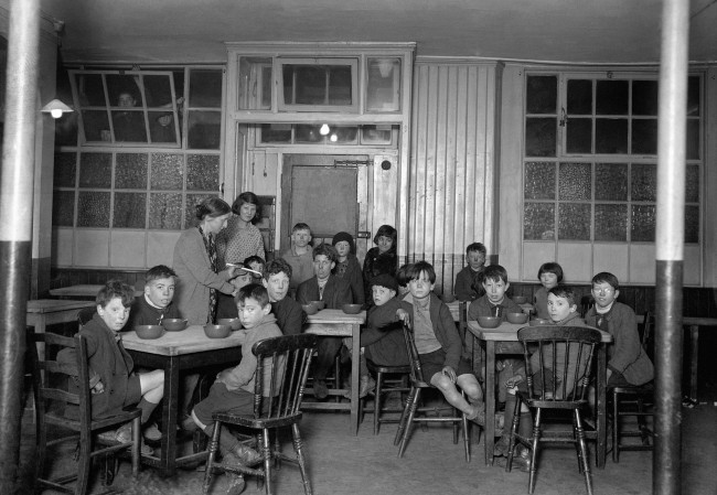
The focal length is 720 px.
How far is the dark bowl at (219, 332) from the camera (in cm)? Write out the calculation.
Edge pixels: (204, 331), (231, 331)
True size ≈ 15.9 cm
Size in the image = 231 − 204 = 27 px
Distance from the camera = focal length × true size ÷ size in the image = 720 × 15.9 ÷ 27 = 424.0 cm
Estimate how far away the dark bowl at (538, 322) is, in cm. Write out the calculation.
Edge pixels: (528, 321), (550, 321)
True size ≈ 14.8 cm
Size in the image = 550 − 528 = 22 px
Distance from the camera = focal length × true size ÷ size in the image = 720 × 14.8 ÷ 22 = 484.4 cm
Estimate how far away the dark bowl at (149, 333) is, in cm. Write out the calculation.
Edge pixels: (134, 331), (164, 331)
True size ≈ 16.5 cm
Size in the image = 164 − 134 = 30 px
Distance from the camera = focal length × true size ÷ size in the image = 720 × 16.5 ÷ 30 = 396.0 cm
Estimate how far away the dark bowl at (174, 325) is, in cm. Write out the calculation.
Edge pixels: (161, 324), (187, 324)
True size ≈ 15.5 cm
Size in the image = 187 − 161 = 26 px
Distance from the camera = focal length × true size ÷ size in the image = 720 × 15.5 ÷ 26 = 429.2 cm
